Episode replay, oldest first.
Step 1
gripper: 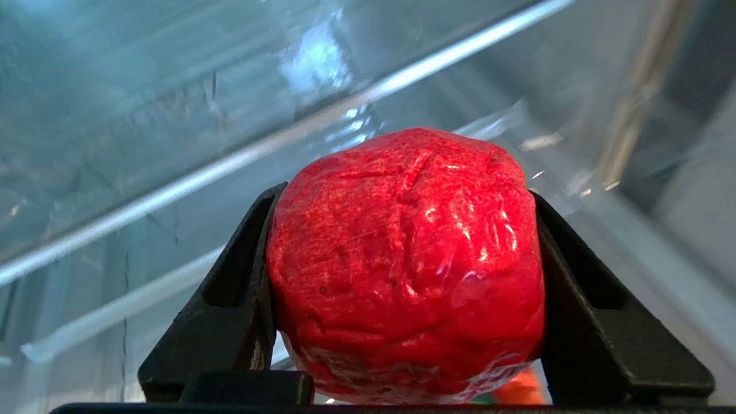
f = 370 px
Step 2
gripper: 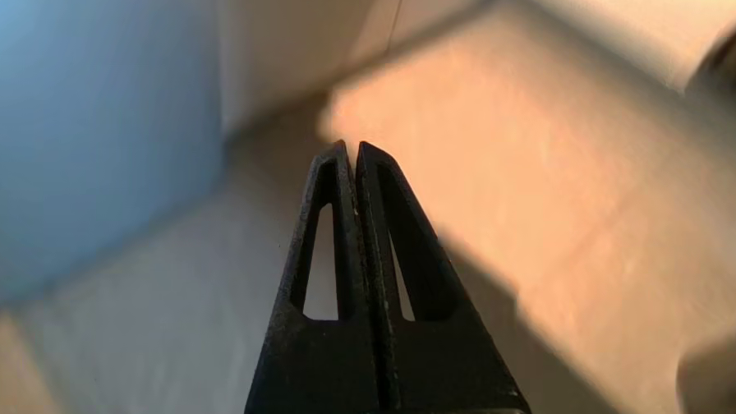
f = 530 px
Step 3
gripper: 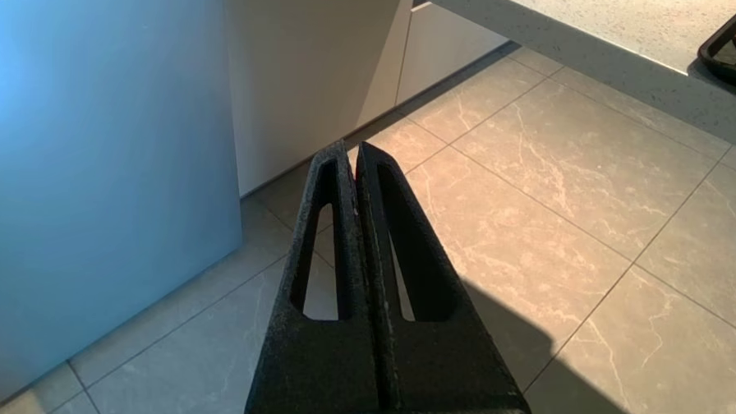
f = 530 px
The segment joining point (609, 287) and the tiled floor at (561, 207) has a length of 0.251 m.
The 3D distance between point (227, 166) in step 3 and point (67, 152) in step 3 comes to 0.347 m.
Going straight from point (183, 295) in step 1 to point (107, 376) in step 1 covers 0.091 m.
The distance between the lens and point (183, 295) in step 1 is 0.327 m.
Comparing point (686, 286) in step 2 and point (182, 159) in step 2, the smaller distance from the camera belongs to point (182, 159) in step 2.
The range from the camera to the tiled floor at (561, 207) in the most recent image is 1.508 m.
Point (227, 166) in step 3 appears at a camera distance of 1.070 m.
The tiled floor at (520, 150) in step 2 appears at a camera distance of 1.521 m.
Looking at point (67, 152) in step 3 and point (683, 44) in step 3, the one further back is point (67, 152) in step 3.
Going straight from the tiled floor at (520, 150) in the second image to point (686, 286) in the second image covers 0.519 m.
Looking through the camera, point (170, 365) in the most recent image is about 1.094 m away.
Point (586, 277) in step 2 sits 1.355 m from the camera.
